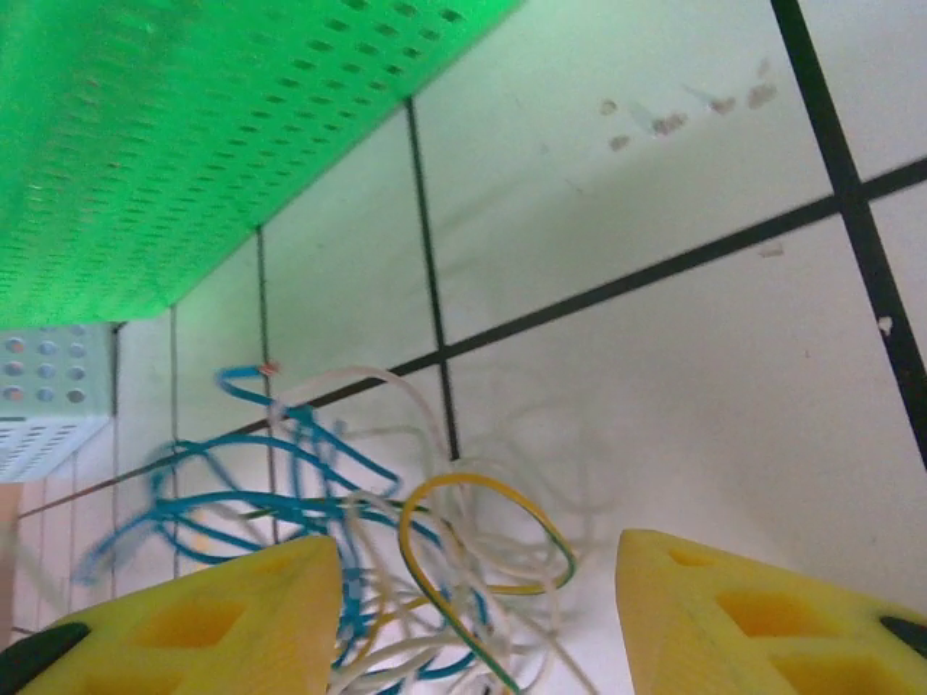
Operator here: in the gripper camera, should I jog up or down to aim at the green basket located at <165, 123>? up
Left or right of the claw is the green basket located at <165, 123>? left
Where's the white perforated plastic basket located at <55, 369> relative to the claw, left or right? left
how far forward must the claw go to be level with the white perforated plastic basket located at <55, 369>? roughly 23.6 cm
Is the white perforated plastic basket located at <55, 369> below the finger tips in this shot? no
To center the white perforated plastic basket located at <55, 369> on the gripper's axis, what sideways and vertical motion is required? left by 25.2 cm / down by 9.1 cm
